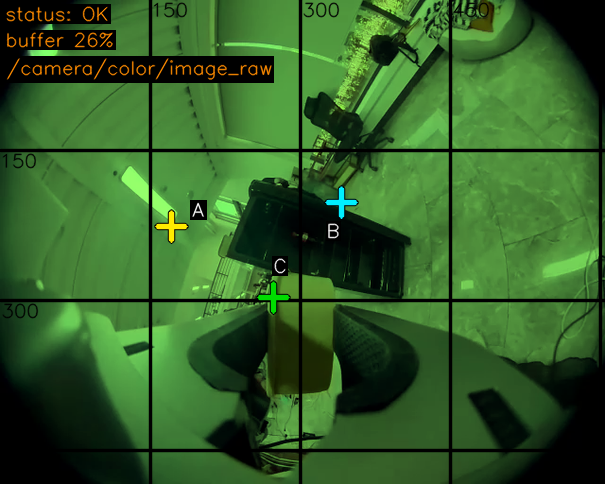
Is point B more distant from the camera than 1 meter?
Yes.

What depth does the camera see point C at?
0.09 meters.

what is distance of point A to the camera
2.04 meters.

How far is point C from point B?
2.44 meters.

